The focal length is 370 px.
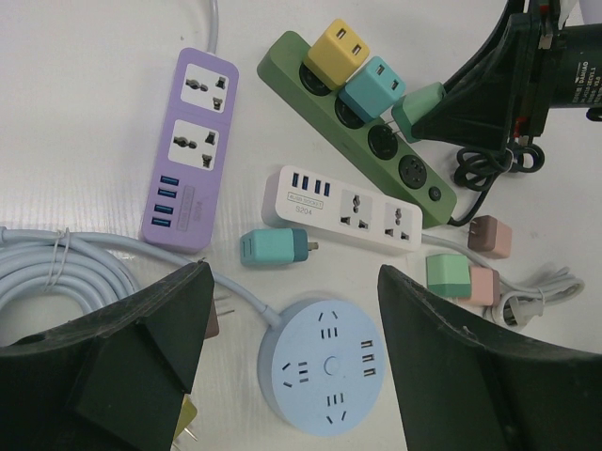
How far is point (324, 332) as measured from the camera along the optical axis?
302 millimetres

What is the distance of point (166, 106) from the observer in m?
0.28

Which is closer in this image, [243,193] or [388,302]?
[388,302]

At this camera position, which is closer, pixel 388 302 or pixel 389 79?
pixel 388 302

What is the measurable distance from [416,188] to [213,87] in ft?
0.71

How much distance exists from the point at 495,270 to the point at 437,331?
382 millimetres

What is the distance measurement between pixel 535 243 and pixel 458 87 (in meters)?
0.31

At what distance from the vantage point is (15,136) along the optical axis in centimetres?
25.1

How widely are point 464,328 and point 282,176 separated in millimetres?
240

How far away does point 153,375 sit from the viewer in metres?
0.09

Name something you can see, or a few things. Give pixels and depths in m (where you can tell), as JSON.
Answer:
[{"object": "coiled white cable", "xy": [55, 272]}, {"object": "round blue socket", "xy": [321, 364], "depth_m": 0.296}, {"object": "white strip", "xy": [343, 207], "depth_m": 0.329}, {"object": "purple strip", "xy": [188, 149], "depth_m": 0.274}]

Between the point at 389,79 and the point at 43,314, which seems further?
the point at 389,79

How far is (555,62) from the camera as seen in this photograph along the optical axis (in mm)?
240

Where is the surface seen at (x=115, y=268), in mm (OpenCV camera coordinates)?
(-123, 25, 237)

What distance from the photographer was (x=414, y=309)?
96 millimetres

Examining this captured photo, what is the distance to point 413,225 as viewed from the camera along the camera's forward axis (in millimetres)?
362

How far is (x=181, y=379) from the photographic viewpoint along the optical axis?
0.11 metres

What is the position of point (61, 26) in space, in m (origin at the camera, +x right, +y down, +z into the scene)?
(-0.184, -0.153, 0.275)
